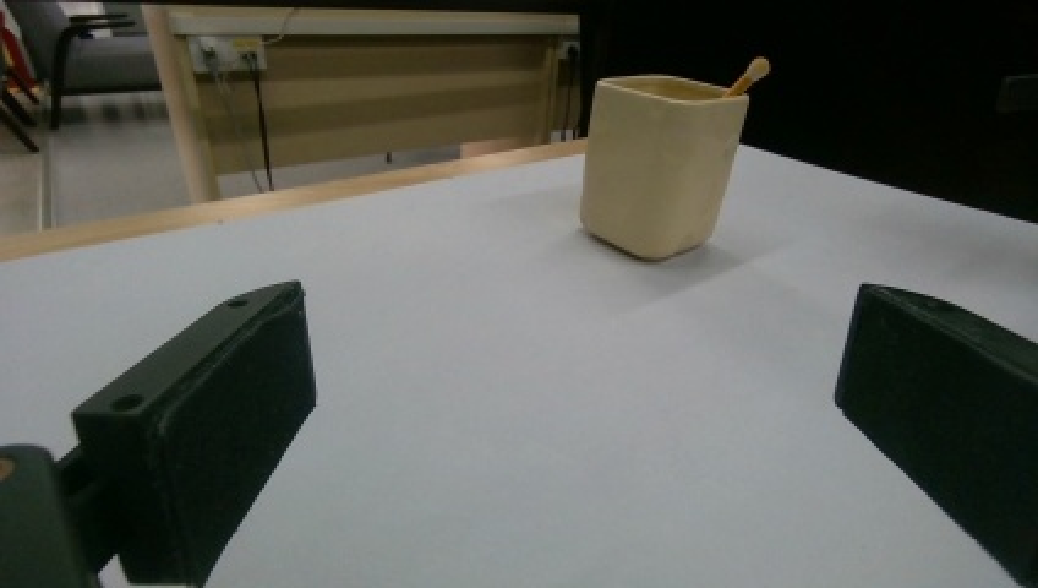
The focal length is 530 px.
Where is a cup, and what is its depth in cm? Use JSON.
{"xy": [664, 131], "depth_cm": 32.9}
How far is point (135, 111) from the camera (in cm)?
331.5
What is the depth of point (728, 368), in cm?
28.1
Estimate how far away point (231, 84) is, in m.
1.395
